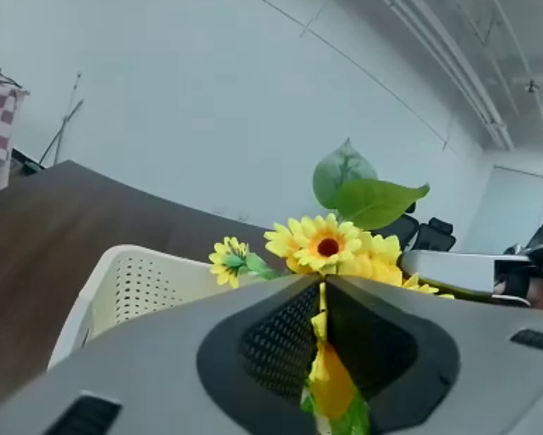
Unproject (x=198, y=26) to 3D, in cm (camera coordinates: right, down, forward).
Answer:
(-65.7, -138.3, 123.1)

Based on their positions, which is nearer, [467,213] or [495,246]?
[495,246]

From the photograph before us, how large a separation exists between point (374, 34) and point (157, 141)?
2.255 m

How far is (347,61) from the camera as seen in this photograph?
153.1 cm

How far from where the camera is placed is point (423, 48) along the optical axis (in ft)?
5.162

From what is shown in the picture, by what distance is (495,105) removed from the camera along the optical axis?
1.887m

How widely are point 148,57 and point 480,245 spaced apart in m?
4.740

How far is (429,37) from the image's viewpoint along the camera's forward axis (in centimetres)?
114.9

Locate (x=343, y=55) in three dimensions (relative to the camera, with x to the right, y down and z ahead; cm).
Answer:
(60.3, -147.0, 150.3)

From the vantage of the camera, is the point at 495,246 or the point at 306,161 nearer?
the point at 306,161

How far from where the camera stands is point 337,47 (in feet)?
4.786

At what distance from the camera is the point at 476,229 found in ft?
8.384

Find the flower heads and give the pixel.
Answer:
(325, 246)

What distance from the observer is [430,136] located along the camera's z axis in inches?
80.97

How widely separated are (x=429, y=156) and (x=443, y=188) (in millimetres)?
649

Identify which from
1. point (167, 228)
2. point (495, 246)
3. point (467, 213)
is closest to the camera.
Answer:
point (167, 228)

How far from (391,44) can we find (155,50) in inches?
88.57

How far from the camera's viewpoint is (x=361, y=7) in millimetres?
1302
